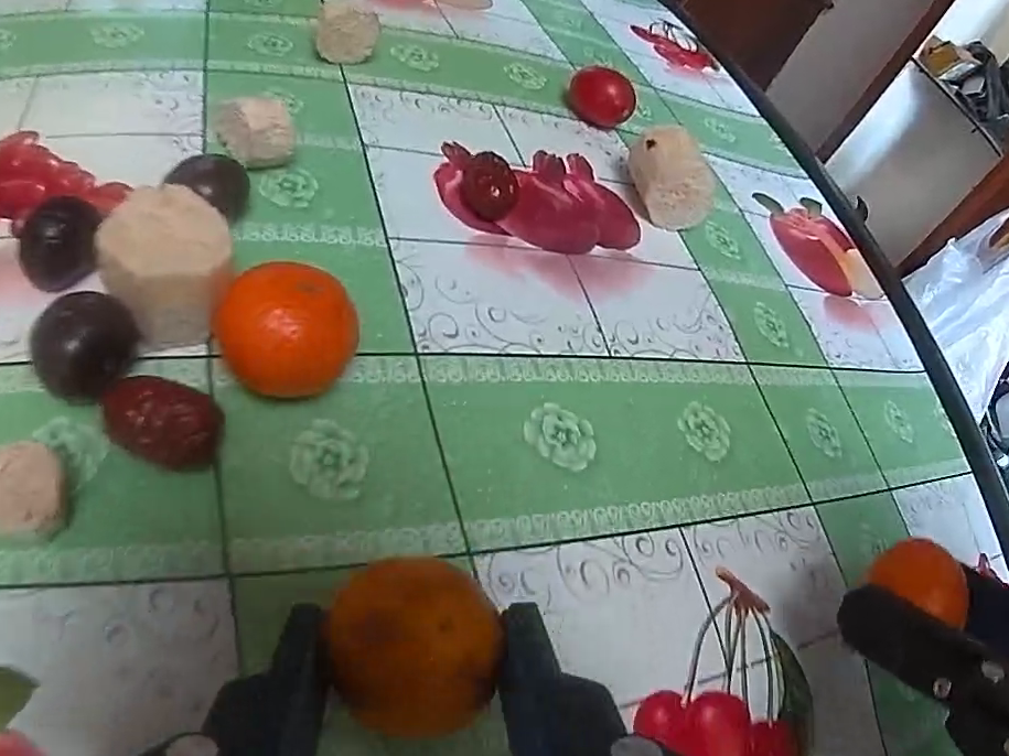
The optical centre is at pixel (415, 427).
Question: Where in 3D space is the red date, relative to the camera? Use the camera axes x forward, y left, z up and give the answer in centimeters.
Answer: [14.1, 5.4, 0.6]

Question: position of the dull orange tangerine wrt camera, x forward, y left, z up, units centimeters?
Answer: [10.1, -0.1, -2.9]

